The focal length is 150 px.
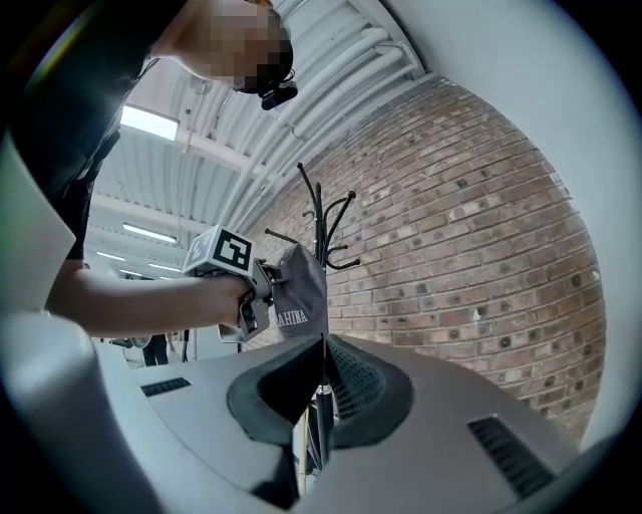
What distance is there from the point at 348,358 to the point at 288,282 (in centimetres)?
25.4

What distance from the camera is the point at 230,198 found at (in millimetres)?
1637

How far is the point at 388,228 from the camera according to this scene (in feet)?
2.088

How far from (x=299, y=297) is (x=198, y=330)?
5.708 ft

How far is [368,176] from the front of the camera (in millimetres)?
777

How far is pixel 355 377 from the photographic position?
7.0 centimetres

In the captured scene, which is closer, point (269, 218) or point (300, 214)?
point (300, 214)

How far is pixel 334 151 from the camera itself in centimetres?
107.2

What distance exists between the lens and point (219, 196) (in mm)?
2037

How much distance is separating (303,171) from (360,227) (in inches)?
15.41

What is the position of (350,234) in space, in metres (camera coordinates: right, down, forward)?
(0.142, -0.124, 0.783)

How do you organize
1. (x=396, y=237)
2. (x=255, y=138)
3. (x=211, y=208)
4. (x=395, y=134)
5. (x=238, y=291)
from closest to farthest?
1. (x=238, y=291)
2. (x=396, y=237)
3. (x=395, y=134)
4. (x=255, y=138)
5. (x=211, y=208)

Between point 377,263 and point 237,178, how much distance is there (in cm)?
214.9

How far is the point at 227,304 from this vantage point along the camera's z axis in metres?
0.171

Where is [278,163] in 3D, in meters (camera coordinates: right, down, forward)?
(-0.424, -0.892, 1.262)

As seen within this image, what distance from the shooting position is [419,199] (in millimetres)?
556

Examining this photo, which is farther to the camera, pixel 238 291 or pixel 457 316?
pixel 457 316

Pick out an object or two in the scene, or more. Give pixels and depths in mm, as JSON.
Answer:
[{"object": "cap", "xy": [301, 290], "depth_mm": 324}, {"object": "stand", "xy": [319, 216], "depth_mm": 554}]
